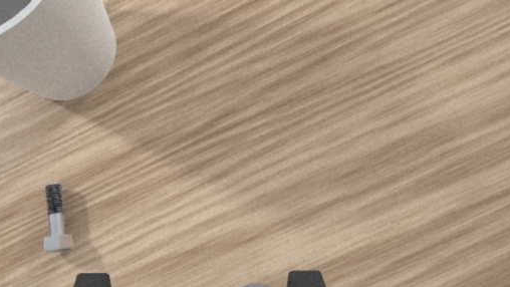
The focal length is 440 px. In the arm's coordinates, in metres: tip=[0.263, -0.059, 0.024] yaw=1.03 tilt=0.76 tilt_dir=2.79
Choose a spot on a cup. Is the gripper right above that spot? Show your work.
Cup: pixel (23, 46)
Going straight down, the gripper lands at: (223, 281)
Offset right in the image ≈ -0.065 m
Offset up in the image ≈ 0.087 m
Image right, in the arm's axes = (cos(yaw), sin(yaw)) = (cos(1.03), sin(1.03)) = (0.515, 0.857)
Image up, in the arm's axes = (-sin(yaw), cos(yaw)) = (-0.857, 0.515)
Move = offset right * image right + offset up * image up = -0.065 * (0.515, 0.857) + 0.087 * (-0.857, 0.515) = (-0.108, -0.011) m
New position = tip + move = (0.263, -0.059) + (-0.108, -0.011) = (0.155, -0.070) m
Distance to move = sqrt((-0.108)^2 + (-0.011)^2) = 0.109 m
Lined up (within 0.02 m)? 0.109 >= 0.02, so no
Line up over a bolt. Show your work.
Bolt: pixel (56, 221)
Going straight down, the gripper lands at: (223, 281)
Offset right in the image ≈ -0.077 m
Offset up in the image ≈ 0.029 m
Image right, in the arm's axes = (cos(yaw), sin(yaw)) = (cos(1.03), sin(1.03)) = (0.515, 0.857)
Image up, in the arm's axes = (-sin(yaw), cos(yaw)) = (-0.857, 0.515)
Move = offset right * image right + offset up * image up = -0.077 * (0.515, 0.857) + 0.029 * (-0.857, 0.515) = (-0.065, -0.051) m
New position = tip + move = (0.263, -0.059) + (-0.065, -0.051) = (0.198, -0.110) m
Distance to move = sqrt((-0.065)^2 + (-0.051)^2) = 0.083 m
Lined up already (within 0.02 m)? 0.083 >= 0.02, so no
